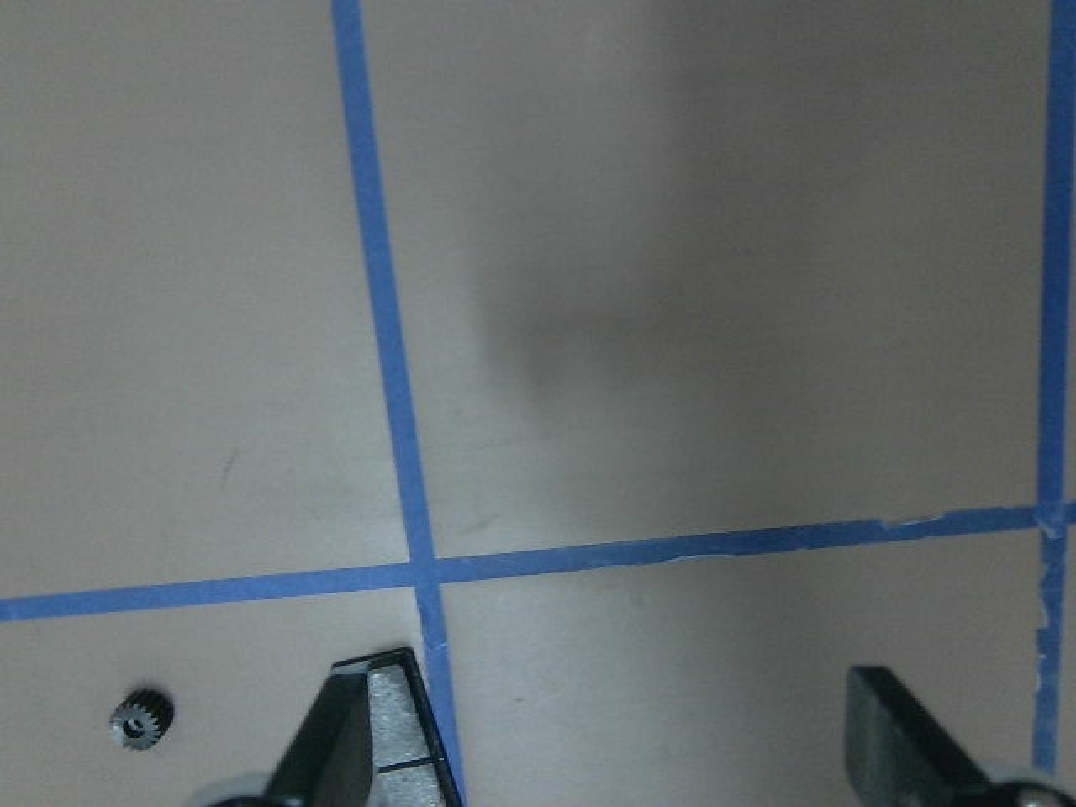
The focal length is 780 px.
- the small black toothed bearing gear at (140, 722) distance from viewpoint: 31.9 cm
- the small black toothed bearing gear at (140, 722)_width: 2.1 cm
